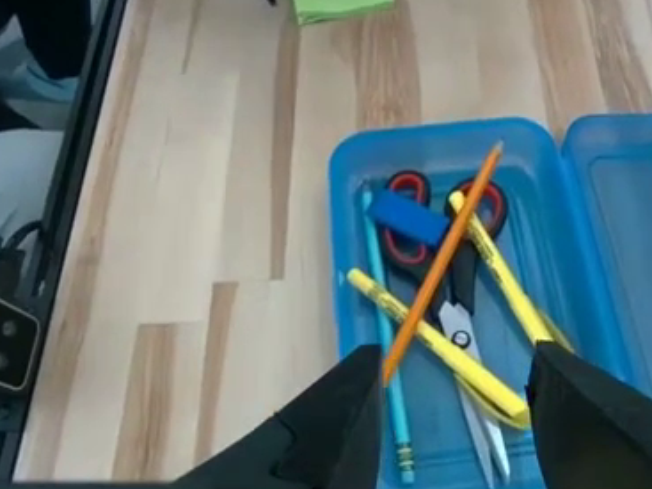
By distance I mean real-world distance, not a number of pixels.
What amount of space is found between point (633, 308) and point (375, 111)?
21.9 centimetres

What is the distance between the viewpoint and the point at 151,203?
0.403 metres

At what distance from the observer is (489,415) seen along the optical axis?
0.299m

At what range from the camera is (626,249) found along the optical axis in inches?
13.27

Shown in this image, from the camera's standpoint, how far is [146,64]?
18.28 inches

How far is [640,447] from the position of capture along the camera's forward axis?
6.1cm

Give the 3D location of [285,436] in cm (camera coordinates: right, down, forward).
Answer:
(-0.5, 2.3, 6.8)

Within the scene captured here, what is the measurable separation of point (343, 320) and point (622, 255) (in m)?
0.178

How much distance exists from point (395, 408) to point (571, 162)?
181 millimetres

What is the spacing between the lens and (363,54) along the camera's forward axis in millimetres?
442

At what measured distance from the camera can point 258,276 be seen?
366 mm

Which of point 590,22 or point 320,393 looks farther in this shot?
point 590,22

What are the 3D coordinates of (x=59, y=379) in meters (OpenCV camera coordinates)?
(-0.153, 0.079, 0.352)

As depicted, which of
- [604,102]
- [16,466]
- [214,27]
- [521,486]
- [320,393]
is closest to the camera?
[320,393]

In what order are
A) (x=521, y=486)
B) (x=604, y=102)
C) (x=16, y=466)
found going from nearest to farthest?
(x=521, y=486), (x=16, y=466), (x=604, y=102)

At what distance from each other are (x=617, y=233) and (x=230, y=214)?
9.85 inches

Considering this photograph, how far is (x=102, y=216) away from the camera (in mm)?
404

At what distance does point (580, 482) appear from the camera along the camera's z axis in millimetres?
76

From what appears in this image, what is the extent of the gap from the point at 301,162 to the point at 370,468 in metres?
0.330

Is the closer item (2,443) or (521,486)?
(521,486)

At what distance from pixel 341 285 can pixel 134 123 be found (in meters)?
0.209

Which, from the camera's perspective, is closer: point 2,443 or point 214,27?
point 2,443

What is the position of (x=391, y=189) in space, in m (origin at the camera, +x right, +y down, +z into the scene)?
(0.043, -0.035, 0.367)
